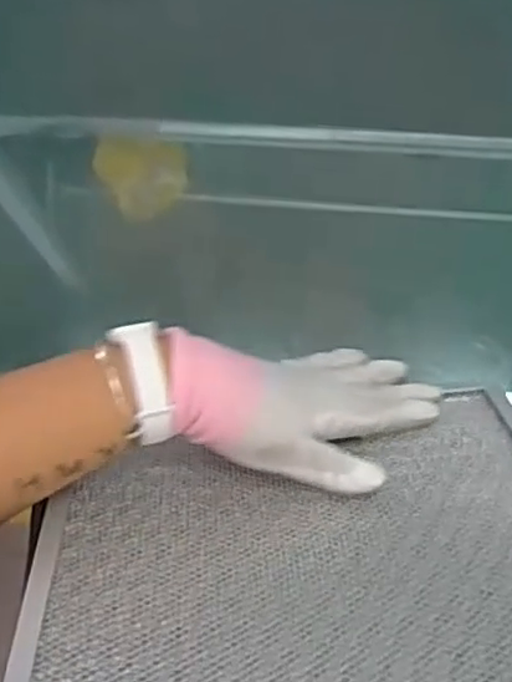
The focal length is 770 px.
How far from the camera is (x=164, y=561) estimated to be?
1.213ft

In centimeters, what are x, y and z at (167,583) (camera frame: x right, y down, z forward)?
(-4.3, 11.6, 35.6)

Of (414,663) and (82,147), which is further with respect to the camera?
(82,147)

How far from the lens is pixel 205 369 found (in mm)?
410

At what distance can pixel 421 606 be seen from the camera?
1.074 ft

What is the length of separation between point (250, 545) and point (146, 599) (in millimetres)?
59

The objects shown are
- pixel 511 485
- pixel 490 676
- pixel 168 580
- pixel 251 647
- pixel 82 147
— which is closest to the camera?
pixel 490 676

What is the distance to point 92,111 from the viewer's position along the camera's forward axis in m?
1.023

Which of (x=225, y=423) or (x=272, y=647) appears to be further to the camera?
(x=225, y=423)

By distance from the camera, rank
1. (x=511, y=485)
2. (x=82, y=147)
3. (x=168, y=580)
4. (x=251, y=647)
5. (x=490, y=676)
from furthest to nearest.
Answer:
(x=82, y=147) → (x=511, y=485) → (x=168, y=580) → (x=251, y=647) → (x=490, y=676)

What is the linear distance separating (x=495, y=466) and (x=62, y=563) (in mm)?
239

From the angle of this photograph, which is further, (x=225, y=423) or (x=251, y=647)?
(x=225, y=423)

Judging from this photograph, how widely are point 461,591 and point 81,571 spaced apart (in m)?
0.182

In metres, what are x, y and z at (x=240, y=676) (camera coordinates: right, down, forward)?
(-0.007, 0.140, 0.302)

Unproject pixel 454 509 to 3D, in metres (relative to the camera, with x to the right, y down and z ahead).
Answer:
(0.104, 0.089, 0.388)

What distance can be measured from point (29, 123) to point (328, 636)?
32.73 inches

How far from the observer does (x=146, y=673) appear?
1.018ft

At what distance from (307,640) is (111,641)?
0.287ft

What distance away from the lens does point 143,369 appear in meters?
0.401

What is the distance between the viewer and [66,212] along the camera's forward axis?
1076 mm

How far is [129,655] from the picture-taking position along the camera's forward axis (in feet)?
1.050

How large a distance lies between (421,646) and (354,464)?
12.0cm

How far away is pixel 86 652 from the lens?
32.2cm
